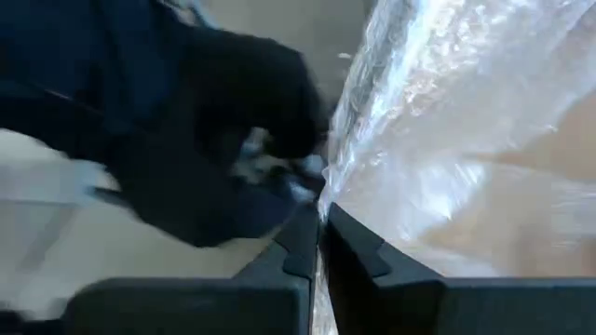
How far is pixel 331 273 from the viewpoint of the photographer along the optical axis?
0.283 feet

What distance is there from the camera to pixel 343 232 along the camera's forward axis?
7.9 centimetres

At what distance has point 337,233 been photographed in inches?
3.19

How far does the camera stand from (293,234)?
0.078 m

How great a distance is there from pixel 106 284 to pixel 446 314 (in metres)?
0.041

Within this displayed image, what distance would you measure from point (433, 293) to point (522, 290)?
0.010 metres

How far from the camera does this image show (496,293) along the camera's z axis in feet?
0.117

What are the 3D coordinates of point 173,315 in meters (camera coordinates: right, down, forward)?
(-0.015, 0.018, 0.036)

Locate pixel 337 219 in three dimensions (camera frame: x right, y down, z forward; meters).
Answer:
(0.012, 0.015, 0.090)

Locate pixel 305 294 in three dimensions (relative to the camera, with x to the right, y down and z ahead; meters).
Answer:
(0.001, 0.015, 0.037)

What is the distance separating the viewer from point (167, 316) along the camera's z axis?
0.036 meters

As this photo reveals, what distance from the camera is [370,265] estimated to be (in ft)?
0.205

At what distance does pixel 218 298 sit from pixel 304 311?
0.011 meters

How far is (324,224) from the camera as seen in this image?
0.090 m

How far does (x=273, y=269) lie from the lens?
0.199ft
